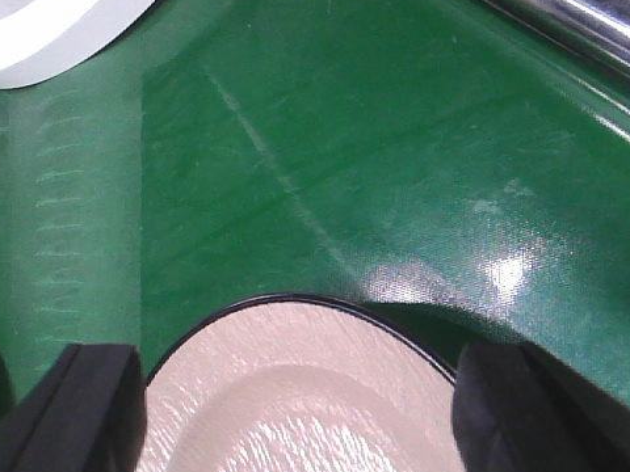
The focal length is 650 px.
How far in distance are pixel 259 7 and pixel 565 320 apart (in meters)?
0.233

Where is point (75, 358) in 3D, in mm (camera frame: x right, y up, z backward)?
(-39, -20, -105)

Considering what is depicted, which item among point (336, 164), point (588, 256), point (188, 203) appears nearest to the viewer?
point (588, 256)

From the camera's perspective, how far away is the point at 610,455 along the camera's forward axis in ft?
0.266

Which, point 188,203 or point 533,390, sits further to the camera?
point 188,203

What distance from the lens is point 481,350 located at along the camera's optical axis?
10.9 cm

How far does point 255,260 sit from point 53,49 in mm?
215

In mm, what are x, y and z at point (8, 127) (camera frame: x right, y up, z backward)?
(-239, 85, -499)

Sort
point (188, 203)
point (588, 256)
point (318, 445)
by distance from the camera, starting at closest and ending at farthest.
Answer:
point (588, 256) < point (318, 445) < point (188, 203)

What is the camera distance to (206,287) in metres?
0.357

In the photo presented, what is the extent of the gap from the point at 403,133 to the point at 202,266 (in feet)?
0.447

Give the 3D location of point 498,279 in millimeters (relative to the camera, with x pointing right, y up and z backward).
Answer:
(74, -18, -266)

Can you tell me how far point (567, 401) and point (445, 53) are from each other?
22.8 centimetres

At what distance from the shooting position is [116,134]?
0.419 meters

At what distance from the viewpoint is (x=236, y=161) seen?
14.03 inches

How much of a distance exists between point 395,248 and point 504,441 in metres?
0.206

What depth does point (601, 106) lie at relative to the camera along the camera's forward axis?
0.253 m

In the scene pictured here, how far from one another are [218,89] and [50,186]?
0.162m

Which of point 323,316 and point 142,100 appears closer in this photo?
point 323,316

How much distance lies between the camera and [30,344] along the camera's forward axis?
443mm

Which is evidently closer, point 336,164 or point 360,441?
point 360,441

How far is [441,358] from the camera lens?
229 mm

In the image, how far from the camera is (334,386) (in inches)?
10.46
